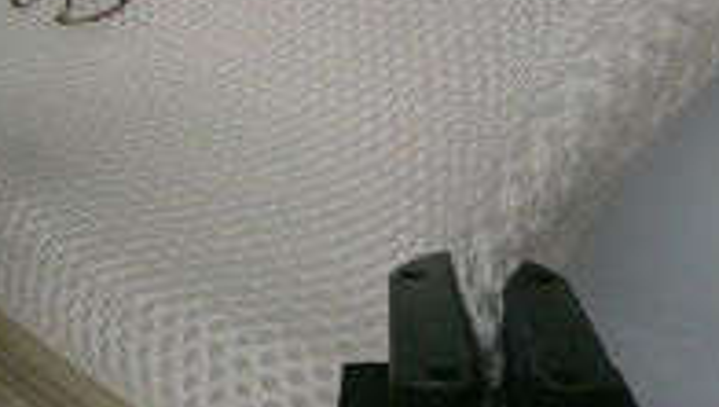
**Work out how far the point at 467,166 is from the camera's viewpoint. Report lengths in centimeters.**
14.7 centimeters

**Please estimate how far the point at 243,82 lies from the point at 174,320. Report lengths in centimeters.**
7.0 centimeters

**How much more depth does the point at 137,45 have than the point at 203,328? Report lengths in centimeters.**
7.5 centimeters

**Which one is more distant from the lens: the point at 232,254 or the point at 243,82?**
The point at 243,82

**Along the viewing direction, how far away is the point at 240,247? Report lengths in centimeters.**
15.2 centimeters

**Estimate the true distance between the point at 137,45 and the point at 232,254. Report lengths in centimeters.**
8.1 centimeters

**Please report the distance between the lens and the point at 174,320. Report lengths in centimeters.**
13.5 centimeters

